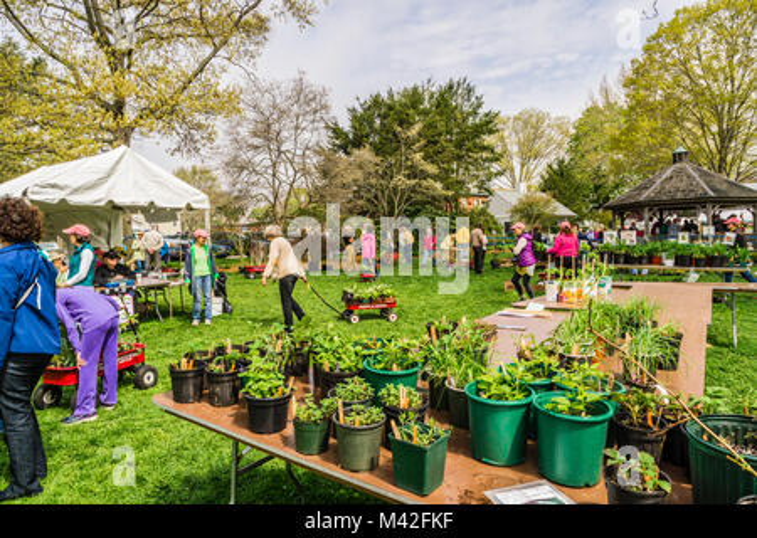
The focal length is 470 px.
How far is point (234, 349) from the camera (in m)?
3.040
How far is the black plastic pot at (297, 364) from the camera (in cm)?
292.8
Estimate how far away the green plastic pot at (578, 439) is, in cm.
165.2
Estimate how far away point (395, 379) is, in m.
2.387
